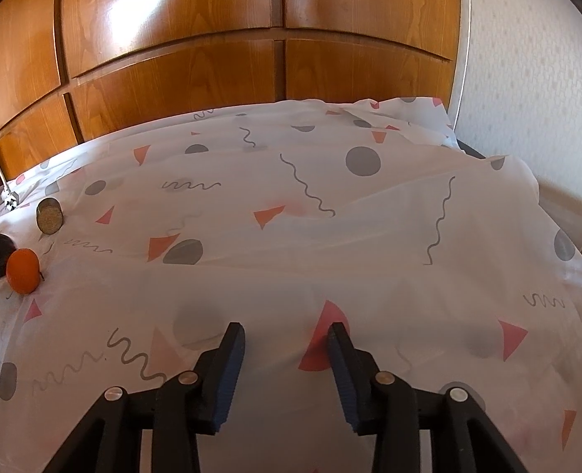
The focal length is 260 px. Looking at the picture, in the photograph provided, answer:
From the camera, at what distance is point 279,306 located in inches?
5.04

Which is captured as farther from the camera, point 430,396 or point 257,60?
point 257,60

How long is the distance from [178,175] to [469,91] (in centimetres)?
59.0

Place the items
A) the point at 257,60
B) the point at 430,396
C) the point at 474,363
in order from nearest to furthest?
the point at 430,396 < the point at 474,363 < the point at 257,60

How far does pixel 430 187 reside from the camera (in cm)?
17.9

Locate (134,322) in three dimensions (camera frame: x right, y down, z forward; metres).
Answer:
(-0.091, 0.048, 0.122)

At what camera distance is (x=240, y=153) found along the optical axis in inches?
10.96

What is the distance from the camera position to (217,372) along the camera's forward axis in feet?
0.247

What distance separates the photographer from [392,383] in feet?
0.222

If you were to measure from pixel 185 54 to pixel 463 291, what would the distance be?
0.470m

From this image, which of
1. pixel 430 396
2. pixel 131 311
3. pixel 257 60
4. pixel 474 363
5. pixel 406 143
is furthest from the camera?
pixel 257 60

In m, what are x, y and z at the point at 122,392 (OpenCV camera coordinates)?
(-0.055, 0.050, 0.058)

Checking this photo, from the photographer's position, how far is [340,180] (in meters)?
0.208

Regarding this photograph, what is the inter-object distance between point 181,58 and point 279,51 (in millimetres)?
161

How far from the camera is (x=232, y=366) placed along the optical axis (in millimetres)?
85

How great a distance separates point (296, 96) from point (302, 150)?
0.802 feet

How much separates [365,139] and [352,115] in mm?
101

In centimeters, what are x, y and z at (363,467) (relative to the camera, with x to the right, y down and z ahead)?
(3.0, 9.1, 6.7)

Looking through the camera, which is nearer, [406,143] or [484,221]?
[484,221]

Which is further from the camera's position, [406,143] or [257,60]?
[257,60]

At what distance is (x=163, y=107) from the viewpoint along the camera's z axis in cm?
35.9

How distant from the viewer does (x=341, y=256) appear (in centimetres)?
15.6

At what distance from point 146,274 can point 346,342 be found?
13.2 cm
